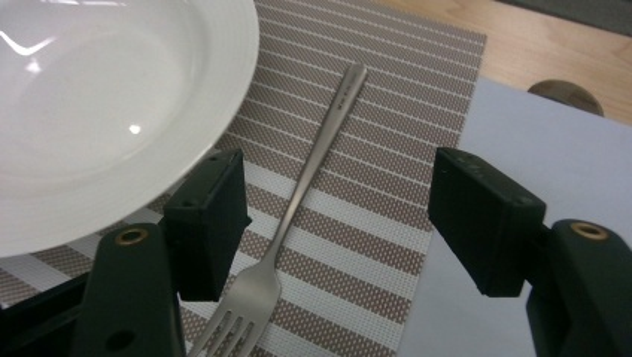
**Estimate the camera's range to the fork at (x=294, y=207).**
around 166 mm

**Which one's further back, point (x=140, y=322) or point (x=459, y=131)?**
point (x=459, y=131)

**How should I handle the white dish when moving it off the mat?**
Hold it securely by the rim and keep it level so it doesn't slip or chip.

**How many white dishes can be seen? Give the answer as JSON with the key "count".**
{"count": 1}

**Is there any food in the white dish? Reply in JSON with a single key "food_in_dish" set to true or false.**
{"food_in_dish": false}

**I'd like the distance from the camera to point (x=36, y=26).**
around 208 mm

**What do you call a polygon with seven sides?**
A heptagon

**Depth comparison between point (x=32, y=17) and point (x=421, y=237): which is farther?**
point (x=32, y=17)

